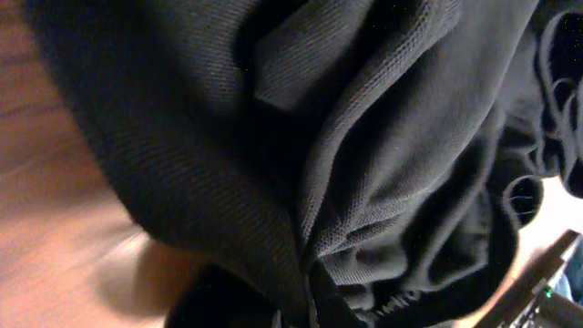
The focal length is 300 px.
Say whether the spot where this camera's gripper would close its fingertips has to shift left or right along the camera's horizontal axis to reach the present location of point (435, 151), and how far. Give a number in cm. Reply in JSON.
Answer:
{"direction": "right", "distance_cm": 5.9}

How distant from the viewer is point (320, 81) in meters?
0.09

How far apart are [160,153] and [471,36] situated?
11.4cm

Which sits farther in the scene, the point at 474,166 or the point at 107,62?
the point at 474,166

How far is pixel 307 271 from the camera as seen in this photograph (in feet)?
0.26

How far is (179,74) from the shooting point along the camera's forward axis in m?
0.08

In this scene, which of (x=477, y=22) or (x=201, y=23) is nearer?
(x=201, y=23)

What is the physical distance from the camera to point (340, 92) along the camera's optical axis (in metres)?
0.10

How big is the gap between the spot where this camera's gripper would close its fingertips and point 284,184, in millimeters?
27

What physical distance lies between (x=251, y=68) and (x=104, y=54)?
0.124ft

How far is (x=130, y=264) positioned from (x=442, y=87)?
12.9cm

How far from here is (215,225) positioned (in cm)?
8.2

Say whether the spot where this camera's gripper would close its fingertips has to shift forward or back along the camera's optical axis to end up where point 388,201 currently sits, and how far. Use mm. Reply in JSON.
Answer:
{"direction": "forward", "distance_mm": 27}

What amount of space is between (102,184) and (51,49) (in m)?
0.04

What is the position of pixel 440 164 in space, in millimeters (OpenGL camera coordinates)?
(62, 0, -124)

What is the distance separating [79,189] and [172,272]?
0.151ft

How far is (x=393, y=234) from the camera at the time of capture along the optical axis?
161mm

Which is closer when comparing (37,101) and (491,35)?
(37,101)

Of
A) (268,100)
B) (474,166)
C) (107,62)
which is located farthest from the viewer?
(474,166)

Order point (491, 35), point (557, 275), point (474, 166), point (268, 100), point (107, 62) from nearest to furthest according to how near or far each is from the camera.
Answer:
point (107, 62), point (268, 100), point (491, 35), point (474, 166), point (557, 275)

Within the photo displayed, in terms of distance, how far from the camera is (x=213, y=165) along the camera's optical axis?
0.270 ft

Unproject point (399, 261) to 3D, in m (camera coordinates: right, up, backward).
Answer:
(0.061, -0.057, -0.171)

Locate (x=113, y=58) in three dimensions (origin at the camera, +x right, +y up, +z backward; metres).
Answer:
(-0.044, 0.026, -0.071)

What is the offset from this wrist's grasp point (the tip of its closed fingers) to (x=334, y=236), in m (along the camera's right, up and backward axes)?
(0.016, 0.007, -0.016)

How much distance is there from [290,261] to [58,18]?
0.08 m

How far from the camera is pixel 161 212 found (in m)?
0.08

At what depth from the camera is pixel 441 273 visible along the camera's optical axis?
7.91 inches
